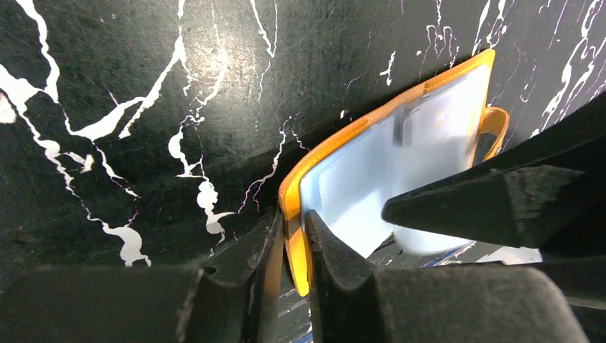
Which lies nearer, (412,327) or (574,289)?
(412,327)

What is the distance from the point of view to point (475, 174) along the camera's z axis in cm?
13.0

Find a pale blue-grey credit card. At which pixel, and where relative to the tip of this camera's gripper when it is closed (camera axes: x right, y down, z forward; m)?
(357, 188), offset (0.034, -0.011, 0.013)

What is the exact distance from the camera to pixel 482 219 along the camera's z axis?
141mm

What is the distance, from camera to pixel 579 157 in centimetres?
11.0

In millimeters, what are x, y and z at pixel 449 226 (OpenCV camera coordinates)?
(73, 25, 148)

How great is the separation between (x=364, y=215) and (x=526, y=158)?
83 mm

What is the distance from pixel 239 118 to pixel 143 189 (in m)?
0.04

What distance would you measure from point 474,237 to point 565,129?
2.40 inches

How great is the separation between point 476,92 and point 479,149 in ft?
0.21

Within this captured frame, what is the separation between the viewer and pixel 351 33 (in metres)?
0.12

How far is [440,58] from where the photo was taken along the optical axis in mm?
161

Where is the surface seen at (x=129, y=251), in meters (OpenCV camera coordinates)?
(-0.065, 0.030, 0.120)

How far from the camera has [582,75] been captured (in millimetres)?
277

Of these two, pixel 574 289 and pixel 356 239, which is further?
pixel 356 239

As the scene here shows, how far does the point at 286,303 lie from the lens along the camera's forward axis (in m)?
0.20

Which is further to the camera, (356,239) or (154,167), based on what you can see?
(356,239)

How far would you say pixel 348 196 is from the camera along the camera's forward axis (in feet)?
0.53
